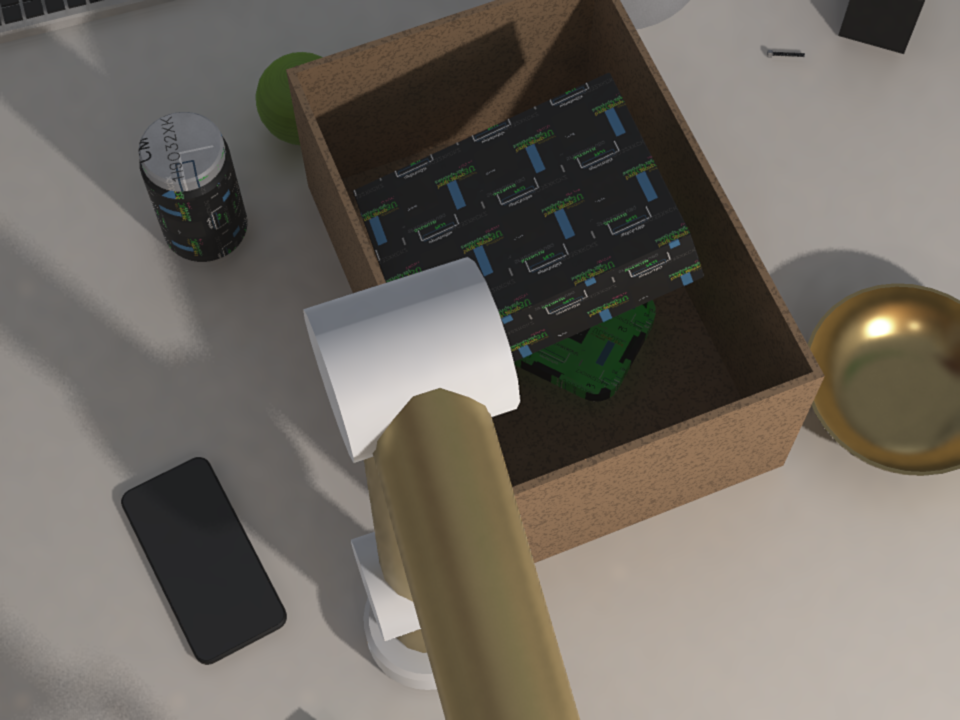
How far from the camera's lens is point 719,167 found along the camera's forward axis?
1.384 m

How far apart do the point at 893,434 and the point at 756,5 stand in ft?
1.395

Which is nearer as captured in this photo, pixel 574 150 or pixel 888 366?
pixel 574 150

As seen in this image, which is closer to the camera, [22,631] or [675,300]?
[22,631]

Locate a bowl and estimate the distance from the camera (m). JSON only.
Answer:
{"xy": [892, 377], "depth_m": 1.296}

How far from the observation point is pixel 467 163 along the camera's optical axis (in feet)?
3.884

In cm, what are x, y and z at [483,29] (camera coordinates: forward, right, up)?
(126.7, 0.3, 25.9)

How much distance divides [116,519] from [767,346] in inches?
20.21

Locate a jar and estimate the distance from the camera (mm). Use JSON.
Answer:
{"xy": [193, 186], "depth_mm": 1240}

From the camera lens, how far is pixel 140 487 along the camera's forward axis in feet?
4.114

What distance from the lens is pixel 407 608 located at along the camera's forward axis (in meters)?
1.052

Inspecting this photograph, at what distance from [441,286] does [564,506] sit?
0.466m

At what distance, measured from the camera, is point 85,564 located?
48.67 inches

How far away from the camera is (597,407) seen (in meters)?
1.287

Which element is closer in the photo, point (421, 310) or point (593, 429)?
point (421, 310)

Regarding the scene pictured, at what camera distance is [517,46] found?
1.306m

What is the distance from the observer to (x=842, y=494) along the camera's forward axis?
1259 mm

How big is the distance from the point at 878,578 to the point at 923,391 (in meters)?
0.162

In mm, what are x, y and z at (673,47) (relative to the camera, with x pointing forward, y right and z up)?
(1437, 172, 277)
